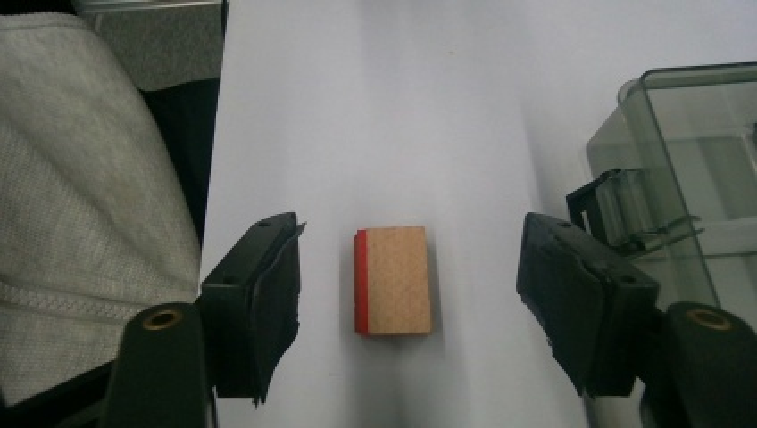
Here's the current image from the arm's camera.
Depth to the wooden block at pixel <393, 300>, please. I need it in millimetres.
124 mm
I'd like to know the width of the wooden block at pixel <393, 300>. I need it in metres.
0.023 m
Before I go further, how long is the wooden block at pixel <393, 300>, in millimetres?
34 mm
